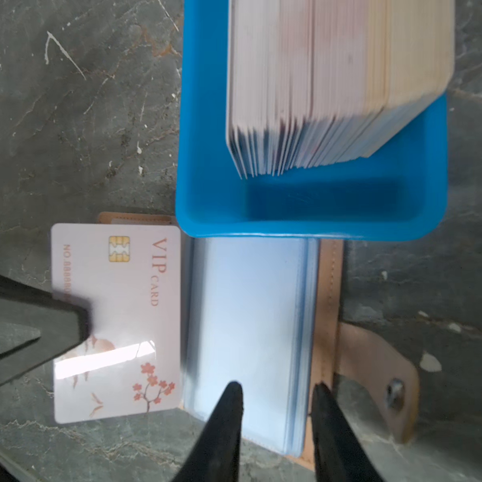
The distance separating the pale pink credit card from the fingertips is eight centimetres.
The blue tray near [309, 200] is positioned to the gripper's right.
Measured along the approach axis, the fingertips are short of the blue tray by six centimetres.
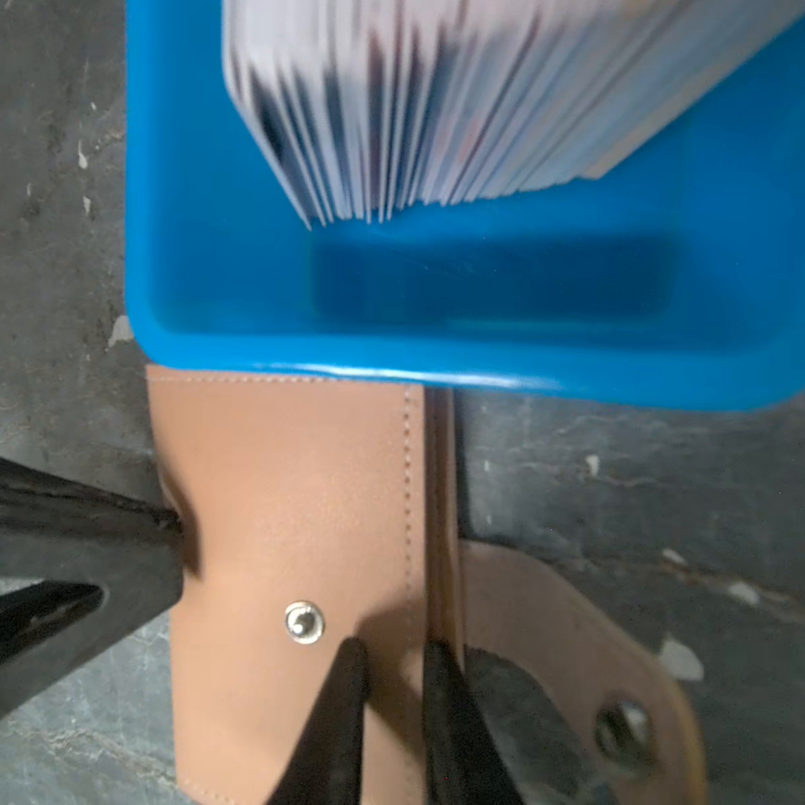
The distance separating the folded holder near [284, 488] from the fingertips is four centimetres.
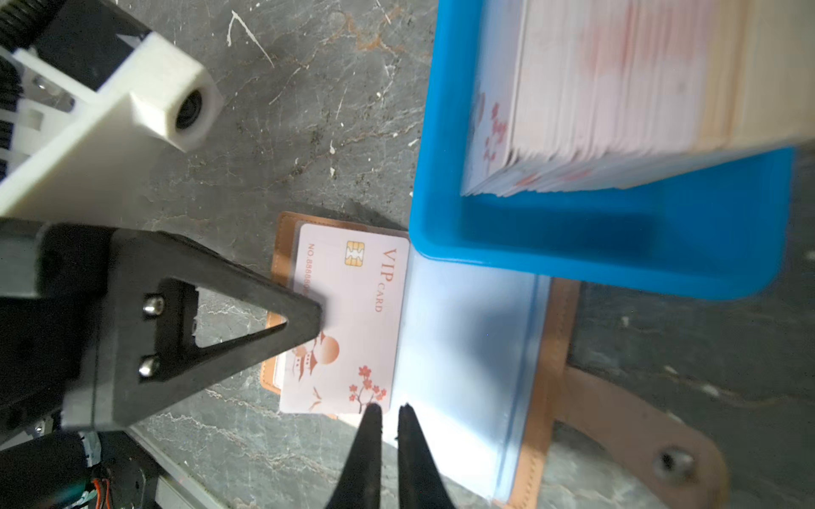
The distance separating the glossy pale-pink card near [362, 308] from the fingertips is six centimetres.
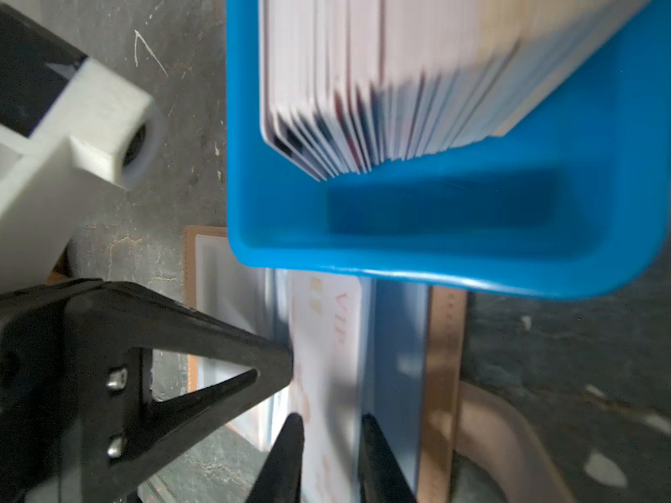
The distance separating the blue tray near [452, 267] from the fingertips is seven centimetres.
